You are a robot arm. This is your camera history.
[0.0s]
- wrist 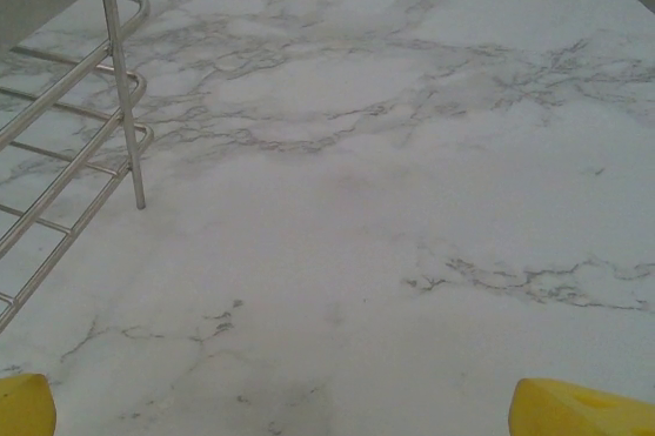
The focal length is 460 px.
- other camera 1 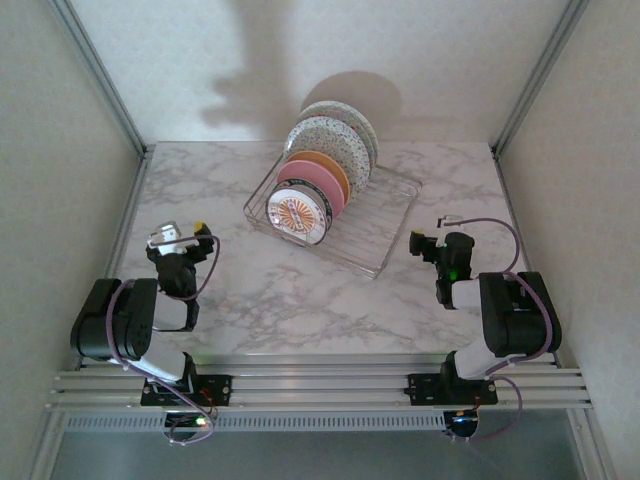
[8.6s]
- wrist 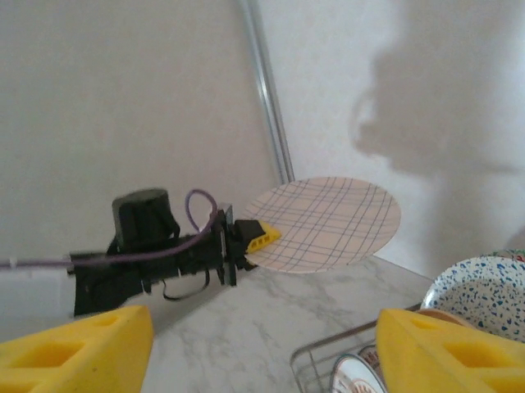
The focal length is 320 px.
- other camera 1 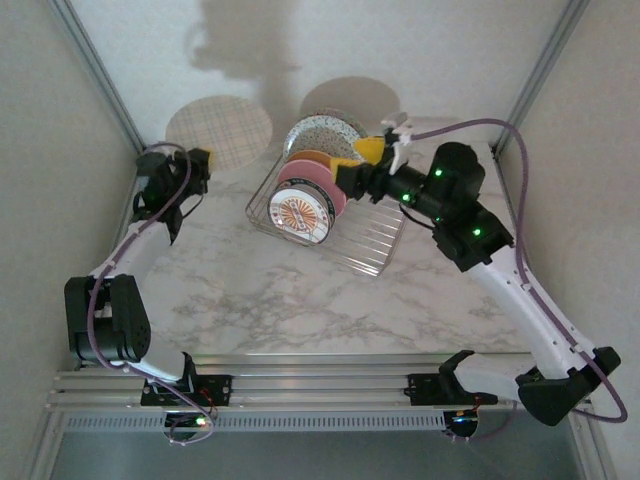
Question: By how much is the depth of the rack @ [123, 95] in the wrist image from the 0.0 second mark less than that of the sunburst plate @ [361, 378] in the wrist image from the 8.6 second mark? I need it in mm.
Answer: 238 millimetres

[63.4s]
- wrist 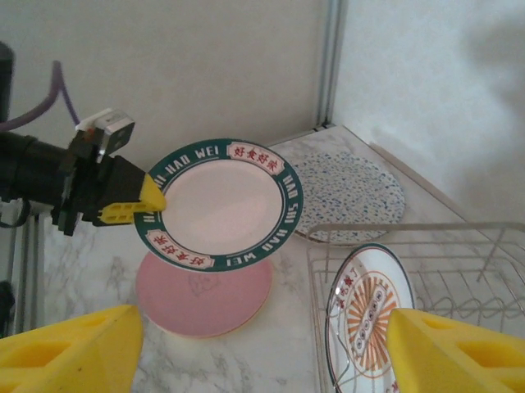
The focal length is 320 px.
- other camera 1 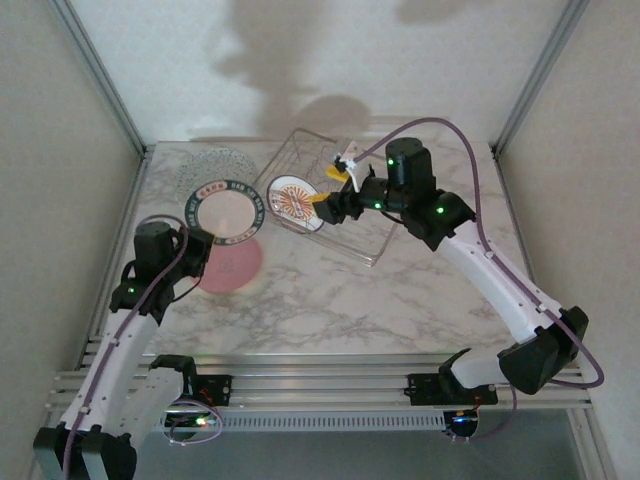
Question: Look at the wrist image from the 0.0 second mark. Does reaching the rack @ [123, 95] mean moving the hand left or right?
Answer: left

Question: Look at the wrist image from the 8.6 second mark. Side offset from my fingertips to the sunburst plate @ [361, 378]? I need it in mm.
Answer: right: 120 millimetres

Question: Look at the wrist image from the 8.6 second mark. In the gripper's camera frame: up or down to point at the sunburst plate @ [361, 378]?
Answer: down

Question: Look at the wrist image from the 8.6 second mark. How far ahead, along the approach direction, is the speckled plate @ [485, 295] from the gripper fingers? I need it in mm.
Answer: 253 millimetres

